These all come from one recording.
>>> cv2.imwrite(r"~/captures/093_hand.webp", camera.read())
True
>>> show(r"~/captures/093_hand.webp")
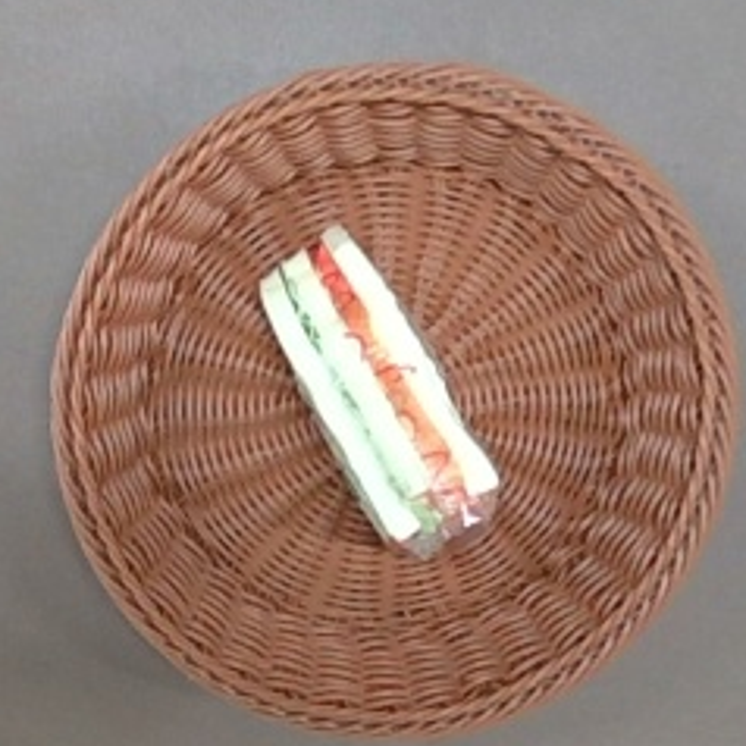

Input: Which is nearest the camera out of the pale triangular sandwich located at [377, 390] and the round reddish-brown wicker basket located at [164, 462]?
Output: The pale triangular sandwich.
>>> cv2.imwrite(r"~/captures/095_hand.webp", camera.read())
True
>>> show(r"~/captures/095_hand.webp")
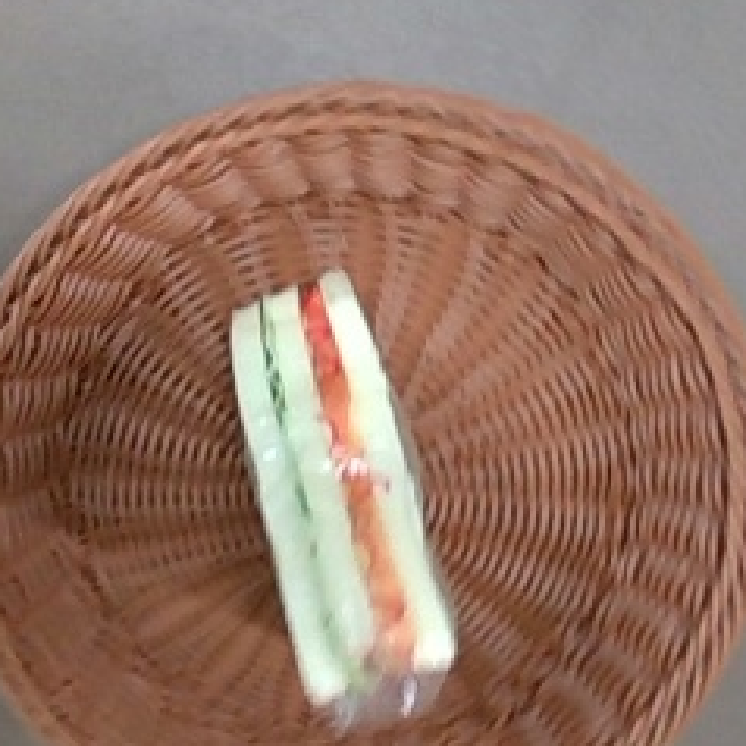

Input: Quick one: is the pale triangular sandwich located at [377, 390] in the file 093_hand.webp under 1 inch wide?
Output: Nope.
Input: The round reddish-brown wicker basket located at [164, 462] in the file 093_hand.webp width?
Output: 11.5 inches.
